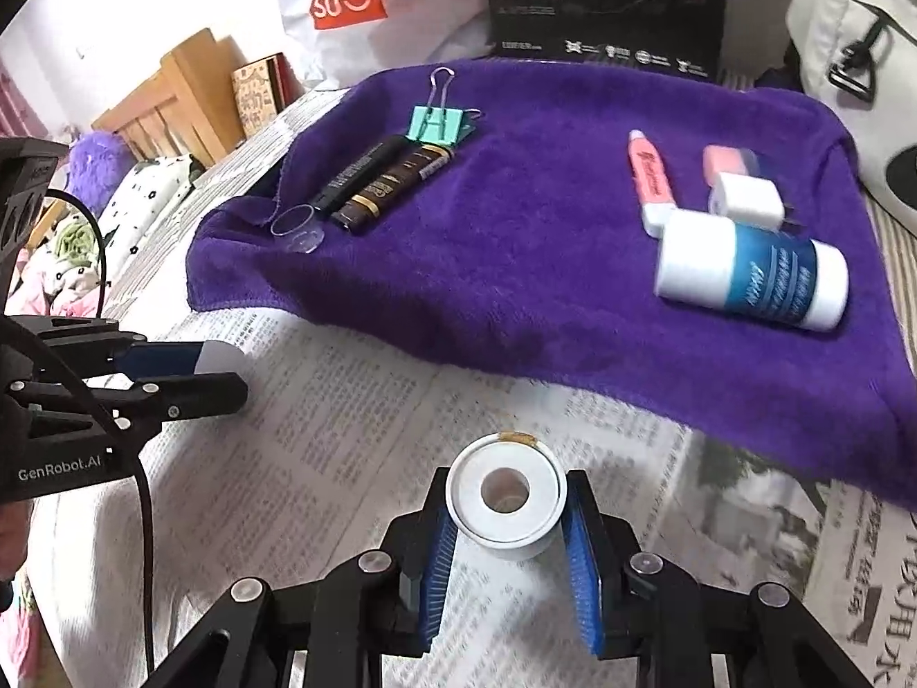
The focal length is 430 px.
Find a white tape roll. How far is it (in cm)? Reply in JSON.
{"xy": [506, 497], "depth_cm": 10.6}
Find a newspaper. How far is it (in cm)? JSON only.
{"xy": [363, 428], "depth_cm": 15.9}
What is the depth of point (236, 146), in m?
0.66
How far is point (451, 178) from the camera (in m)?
0.22
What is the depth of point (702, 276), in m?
0.14
